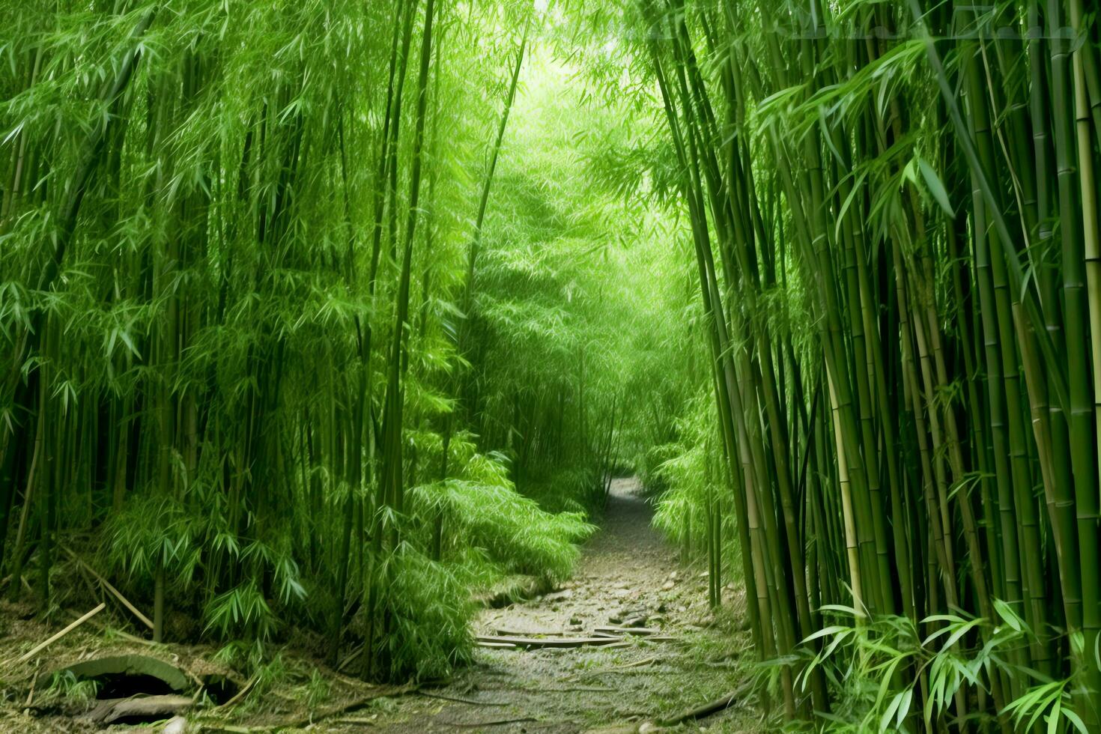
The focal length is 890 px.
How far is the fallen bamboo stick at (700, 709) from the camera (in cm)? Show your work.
Opposite edges: (659, 725), (750, 686)
Physical span ≈ 34.2 cm
Span in pixels = √((750 - 659)² + (725 - 686)²) = 99 px
Depth = focal length · physical span / span in pixels = 890 · 34.2 / 99 = 307.5 cm
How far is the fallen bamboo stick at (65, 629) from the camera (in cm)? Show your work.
Opposite edges: (17, 663), (105, 603)
Physical span ≈ 34.4 cm
Span in pixels = √((105 - 17)² + (663 - 603)²) = 107 px
Depth = focal length · physical span / span in pixels = 890 · 34.4 / 107 = 286.1 cm
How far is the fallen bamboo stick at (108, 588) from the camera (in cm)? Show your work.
Opposite edges: (57, 541), (154, 628)
Physical span ≈ 45.2 cm
Span in pixels = √((154 - 57)² + (628 - 541)²) = 130 px
Depth = focal length · physical span / span in pixels = 890 · 45.2 / 130 = 309.4 cm
